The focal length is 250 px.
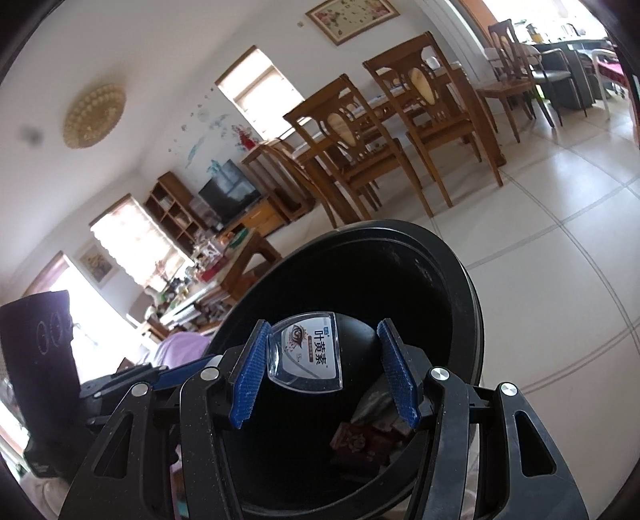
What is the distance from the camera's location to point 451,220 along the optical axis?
1296 mm

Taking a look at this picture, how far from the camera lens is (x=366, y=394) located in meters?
0.34

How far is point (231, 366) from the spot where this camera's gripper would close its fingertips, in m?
0.06

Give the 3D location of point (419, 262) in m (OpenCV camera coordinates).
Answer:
(0.085, -0.005, 0.204)

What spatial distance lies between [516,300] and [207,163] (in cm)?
415.2

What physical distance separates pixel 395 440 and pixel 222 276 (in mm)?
1758

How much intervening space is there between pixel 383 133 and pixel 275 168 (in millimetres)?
2056

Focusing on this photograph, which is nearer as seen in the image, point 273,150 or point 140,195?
point 273,150

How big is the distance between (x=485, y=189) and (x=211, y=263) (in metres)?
2.18

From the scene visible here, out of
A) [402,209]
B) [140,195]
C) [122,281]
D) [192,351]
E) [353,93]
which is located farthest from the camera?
[140,195]

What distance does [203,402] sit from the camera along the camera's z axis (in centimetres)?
6.3

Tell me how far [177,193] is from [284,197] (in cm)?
198.0

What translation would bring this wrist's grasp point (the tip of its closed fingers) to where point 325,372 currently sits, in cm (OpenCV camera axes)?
(0.1, 0.9, -2.8)

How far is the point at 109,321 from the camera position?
8.487 ft

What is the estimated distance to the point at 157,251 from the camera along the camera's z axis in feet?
12.21

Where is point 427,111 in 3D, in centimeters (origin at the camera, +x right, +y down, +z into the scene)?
(60.2, -87.5, 109.7)

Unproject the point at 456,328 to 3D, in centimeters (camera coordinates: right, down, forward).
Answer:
(7.5, 3.3, 11.9)

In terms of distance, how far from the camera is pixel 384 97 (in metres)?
1.28

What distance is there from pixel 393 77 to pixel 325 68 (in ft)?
2.82

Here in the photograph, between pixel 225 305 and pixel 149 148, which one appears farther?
pixel 149 148

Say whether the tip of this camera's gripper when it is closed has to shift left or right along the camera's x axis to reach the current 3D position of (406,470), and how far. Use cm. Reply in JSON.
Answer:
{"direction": "right", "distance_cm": 3.7}

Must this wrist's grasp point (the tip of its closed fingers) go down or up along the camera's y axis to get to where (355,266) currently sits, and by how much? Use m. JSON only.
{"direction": "up", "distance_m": 0.038}

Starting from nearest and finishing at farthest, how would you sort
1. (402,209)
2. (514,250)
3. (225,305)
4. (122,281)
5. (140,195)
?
(514,250) < (402,209) < (225,305) < (122,281) < (140,195)

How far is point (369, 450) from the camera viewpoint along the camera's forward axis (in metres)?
0.30

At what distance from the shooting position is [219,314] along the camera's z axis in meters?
2.21

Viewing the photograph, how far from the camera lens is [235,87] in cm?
268.0

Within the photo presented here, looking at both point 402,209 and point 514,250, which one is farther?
point 402,209
